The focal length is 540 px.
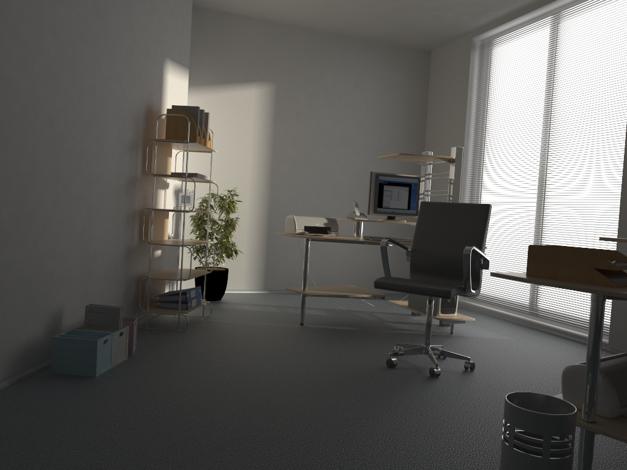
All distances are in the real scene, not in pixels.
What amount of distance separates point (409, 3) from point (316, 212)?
239 centimetres

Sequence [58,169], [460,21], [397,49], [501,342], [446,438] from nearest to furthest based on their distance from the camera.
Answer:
[446,438] < [58,169] < [501,342] < [460,21] < [397,49]

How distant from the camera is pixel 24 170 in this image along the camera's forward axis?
8.76ft

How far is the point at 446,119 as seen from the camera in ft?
20.7

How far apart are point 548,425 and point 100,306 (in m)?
2.45

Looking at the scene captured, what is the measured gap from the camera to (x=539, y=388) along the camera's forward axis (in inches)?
122

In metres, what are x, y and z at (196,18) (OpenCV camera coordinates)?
(-1.22, -2.26, 5.65)

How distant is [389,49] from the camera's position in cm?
647

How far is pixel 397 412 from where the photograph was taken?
256cm

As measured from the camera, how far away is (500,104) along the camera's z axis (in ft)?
18.3

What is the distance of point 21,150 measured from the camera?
2640 millimetres

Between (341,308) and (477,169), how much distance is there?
2.20 meters

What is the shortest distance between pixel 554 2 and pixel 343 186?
2.80 meters

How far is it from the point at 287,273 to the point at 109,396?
3697mm

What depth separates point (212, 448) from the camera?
2061mm

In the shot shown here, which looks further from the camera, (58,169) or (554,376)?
(554,376)

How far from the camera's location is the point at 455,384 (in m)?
3.06

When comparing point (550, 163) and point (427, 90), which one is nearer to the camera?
point (550, 163)

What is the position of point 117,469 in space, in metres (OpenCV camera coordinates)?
(-0.67, 0.80, 1.86)

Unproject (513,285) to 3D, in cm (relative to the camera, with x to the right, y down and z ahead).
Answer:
(200, 50, 542)

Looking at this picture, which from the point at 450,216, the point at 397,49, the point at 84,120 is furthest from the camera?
the point at 397,49

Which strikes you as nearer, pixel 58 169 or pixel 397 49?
pixel 58 169

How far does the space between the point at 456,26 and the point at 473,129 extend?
3.61 ft
